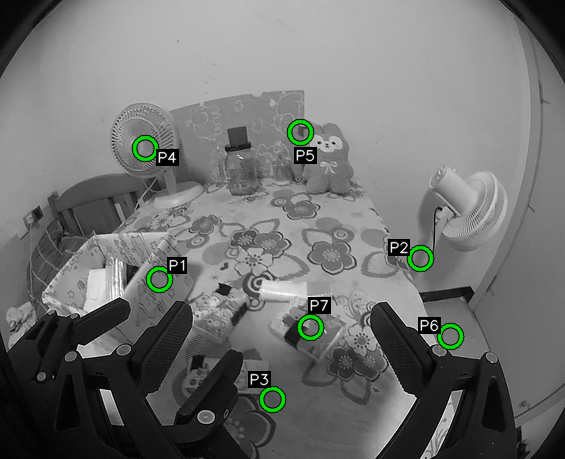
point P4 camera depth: 42 centimeters
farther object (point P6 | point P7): point P6
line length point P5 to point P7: 57 centimeters
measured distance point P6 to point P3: 117 centimeters
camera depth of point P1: 23 centimeters
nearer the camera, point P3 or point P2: point P3
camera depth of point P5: 60 centimeters
